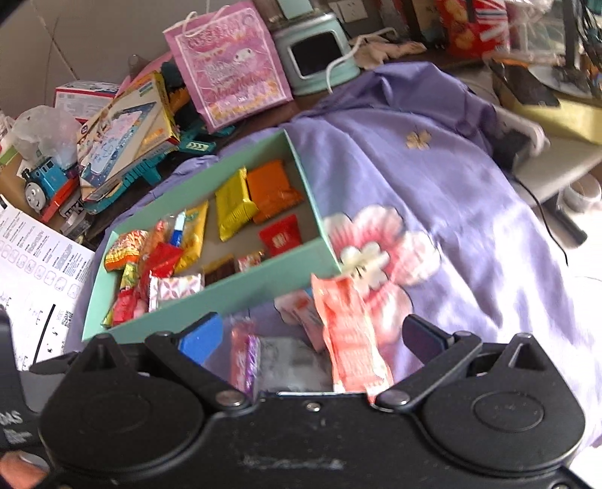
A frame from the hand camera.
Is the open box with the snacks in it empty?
No, it has several wrapped packets in it.

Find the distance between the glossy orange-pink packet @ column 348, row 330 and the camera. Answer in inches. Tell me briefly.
8.2 inches.

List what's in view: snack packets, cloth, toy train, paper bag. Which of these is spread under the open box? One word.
Cloth

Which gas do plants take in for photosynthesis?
Carbon dioxide

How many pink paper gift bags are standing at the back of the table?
Just one

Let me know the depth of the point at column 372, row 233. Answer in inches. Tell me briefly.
About 11.9 inches.

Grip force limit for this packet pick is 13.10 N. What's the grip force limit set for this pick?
The grip force limit is 13.10 N.

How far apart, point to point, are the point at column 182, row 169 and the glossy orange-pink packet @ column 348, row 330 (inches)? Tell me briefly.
Straight line: 20.2 inches.

